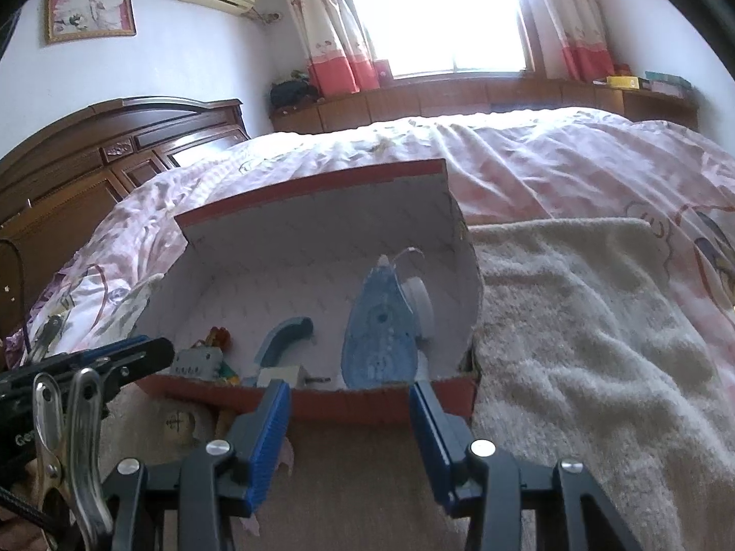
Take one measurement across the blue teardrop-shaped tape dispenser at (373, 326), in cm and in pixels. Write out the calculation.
True size ~ 4.0 cm
Endpoints: (347, 325), (419, 329)
Size in the image = sqrt((419 - 347)**2 + (329 - 325)**2) = 72 px
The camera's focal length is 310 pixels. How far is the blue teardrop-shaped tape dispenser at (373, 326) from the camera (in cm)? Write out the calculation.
Distance from the camera = focal length * true size / size in the image = 310 * 4.0 / 72 = 17.2 cm
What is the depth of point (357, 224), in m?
0.266
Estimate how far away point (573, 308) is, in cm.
18.4
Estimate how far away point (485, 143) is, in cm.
38.8
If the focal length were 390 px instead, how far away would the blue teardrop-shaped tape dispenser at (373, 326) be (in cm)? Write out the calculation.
Distance from the camera = focal length * true size / size in the image = 390 * 4.0 / 72 = 21.7 cm
